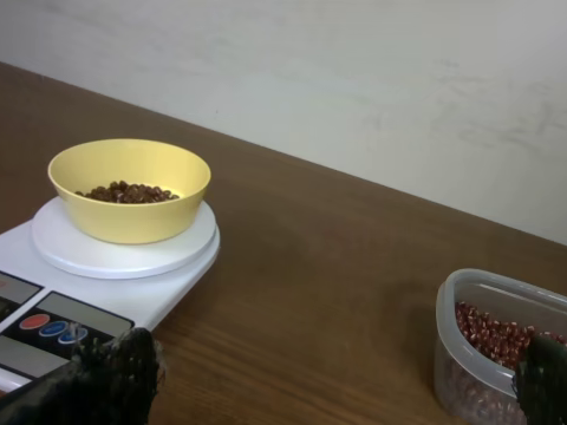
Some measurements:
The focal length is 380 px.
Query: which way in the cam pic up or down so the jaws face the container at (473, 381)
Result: down
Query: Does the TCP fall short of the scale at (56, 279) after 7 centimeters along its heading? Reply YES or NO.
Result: YES
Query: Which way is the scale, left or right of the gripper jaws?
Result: left
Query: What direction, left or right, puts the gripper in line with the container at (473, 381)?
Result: right
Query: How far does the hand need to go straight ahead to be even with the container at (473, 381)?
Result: ~11.4 centimeters
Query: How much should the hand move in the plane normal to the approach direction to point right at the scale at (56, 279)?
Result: 21.2 centimeters to the left, 9.0 centimeters down
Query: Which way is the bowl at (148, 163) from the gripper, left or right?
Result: left
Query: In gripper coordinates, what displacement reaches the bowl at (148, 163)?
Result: 19.1 centimeters to the left, 4.0 centimeters down, 28.4 centimeters forward
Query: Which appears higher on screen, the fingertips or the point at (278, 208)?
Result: the point at (278, 208)
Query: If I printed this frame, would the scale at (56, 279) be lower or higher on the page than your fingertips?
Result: higher
